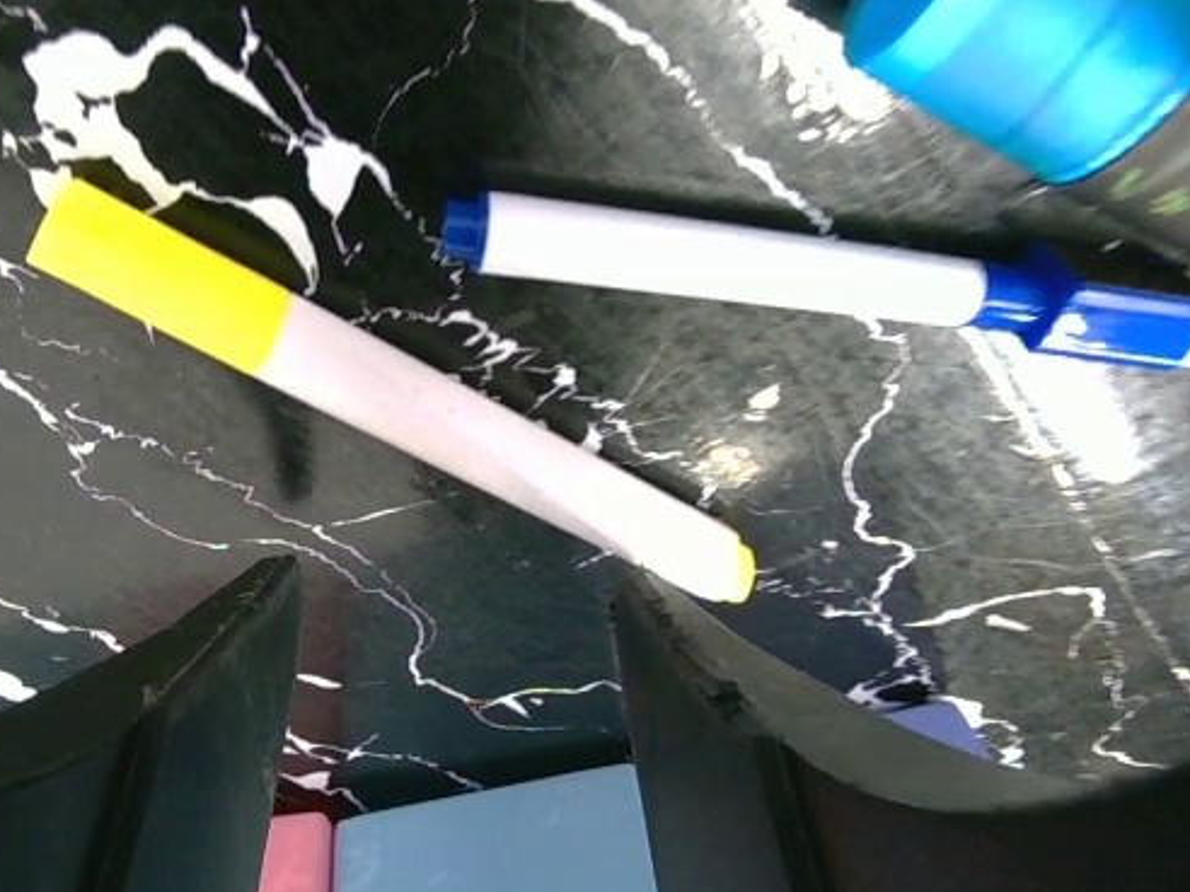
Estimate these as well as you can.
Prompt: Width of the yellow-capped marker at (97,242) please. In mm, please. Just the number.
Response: 12

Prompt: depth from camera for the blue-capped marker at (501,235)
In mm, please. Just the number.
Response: 115

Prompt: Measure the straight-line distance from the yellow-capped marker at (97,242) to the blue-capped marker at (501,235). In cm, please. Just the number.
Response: 4.9

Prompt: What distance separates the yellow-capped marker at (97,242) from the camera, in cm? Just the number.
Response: 11.5

